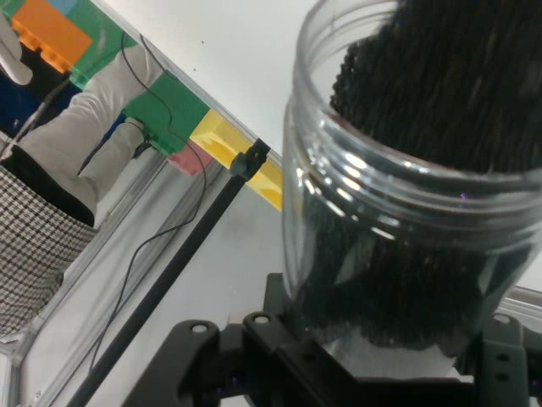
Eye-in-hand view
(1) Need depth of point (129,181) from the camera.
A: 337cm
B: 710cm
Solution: A
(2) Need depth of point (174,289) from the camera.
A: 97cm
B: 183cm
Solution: B
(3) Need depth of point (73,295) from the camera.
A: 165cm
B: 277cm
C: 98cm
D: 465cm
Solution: B
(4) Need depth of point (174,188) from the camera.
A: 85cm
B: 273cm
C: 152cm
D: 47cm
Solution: B
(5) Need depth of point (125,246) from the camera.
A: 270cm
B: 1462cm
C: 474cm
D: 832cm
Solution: A
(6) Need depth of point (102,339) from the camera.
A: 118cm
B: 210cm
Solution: B
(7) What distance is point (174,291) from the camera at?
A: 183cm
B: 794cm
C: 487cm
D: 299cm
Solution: A
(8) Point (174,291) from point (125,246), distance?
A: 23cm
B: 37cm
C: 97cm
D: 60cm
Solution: C
